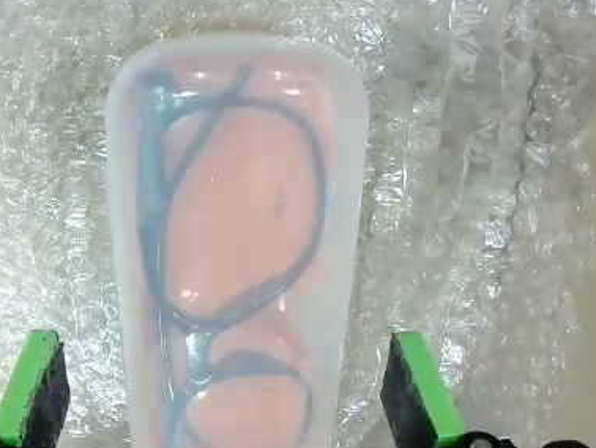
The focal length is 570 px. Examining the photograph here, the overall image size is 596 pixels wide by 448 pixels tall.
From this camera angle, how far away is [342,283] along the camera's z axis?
154mm

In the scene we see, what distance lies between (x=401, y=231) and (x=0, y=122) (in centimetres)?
12.0

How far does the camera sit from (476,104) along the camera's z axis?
161mm

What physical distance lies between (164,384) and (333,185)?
2.81 inches

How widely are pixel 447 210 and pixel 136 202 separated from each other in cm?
9.5

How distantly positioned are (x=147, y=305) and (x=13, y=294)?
0.051 m

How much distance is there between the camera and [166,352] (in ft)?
0.483

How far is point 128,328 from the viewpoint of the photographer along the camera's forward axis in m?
0.145

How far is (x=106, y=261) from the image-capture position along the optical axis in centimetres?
16.0

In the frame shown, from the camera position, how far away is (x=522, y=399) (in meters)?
0.180

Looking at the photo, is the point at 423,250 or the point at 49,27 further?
the point at 423,250

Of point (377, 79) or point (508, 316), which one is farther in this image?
point (508, 316)

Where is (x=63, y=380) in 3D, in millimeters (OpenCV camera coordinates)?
(-55, 38, 123)

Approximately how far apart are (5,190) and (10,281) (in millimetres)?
30

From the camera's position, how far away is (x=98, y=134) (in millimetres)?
145

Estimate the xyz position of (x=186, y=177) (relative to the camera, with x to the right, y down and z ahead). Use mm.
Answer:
(-26, -11, 130)

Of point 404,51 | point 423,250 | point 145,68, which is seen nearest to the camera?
point 145,68

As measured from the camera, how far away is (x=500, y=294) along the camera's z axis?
0.611 ft

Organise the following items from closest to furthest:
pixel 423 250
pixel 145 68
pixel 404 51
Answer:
1. pixel 145 68
2. pixel 404 51
3. pixel 423 250

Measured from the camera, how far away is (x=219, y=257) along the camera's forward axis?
5.51 inches

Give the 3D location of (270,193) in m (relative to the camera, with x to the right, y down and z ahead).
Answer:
(-0.007, -0.007, 0.138)

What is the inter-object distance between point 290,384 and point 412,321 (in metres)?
0.050

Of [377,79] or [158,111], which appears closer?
[158,111]
